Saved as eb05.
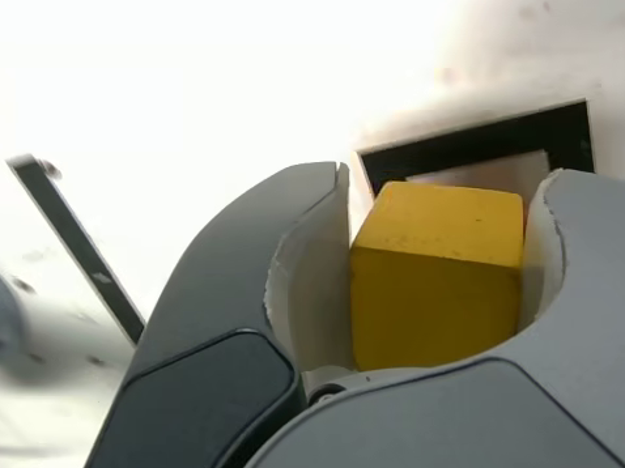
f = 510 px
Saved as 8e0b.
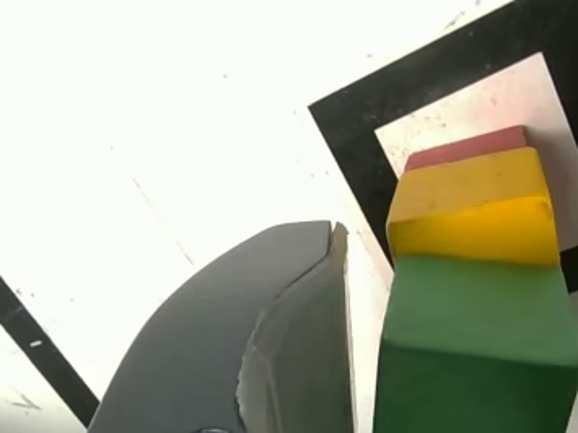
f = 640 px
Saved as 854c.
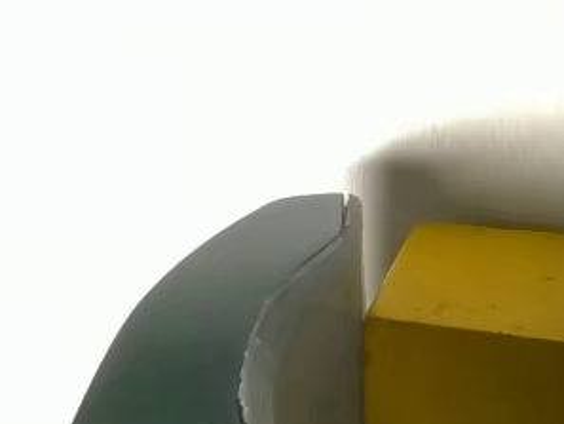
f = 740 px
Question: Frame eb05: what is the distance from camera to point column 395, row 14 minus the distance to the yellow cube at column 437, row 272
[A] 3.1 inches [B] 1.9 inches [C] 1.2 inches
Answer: A

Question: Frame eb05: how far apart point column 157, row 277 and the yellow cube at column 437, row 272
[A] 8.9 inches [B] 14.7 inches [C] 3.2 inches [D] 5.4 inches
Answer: A

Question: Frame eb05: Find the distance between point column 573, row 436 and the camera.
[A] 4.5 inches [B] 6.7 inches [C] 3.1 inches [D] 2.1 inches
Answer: D

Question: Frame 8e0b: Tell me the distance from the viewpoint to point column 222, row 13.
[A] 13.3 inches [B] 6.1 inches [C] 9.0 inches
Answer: C

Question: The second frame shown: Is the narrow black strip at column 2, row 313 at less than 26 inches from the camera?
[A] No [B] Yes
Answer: B

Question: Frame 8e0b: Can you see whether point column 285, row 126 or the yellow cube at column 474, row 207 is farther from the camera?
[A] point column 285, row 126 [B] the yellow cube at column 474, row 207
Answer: A

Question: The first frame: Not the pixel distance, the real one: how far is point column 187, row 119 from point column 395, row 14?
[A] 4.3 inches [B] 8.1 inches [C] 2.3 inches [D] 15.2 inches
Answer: A

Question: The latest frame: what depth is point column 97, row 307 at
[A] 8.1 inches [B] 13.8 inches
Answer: A

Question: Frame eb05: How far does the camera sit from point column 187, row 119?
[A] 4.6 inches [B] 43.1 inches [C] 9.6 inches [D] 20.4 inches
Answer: C

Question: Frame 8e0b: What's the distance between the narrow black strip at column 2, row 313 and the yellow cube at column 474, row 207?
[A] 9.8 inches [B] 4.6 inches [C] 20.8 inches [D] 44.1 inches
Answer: A

